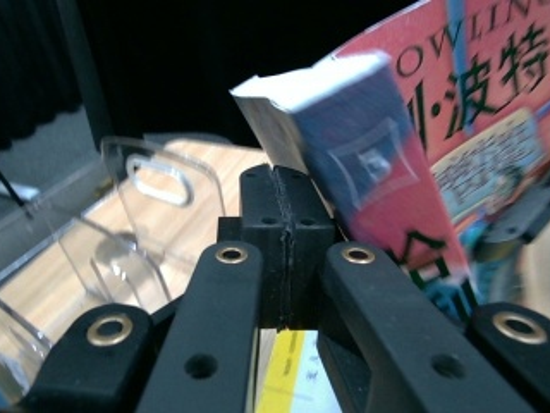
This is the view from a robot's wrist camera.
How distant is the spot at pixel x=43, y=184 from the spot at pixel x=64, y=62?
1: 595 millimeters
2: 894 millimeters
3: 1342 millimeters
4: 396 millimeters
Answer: 2
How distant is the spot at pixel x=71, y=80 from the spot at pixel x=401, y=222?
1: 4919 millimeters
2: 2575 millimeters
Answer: 2
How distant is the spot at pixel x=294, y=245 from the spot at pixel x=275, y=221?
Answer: 7 millimeters
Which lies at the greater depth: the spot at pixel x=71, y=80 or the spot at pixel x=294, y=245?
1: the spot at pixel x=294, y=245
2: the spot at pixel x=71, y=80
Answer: 2
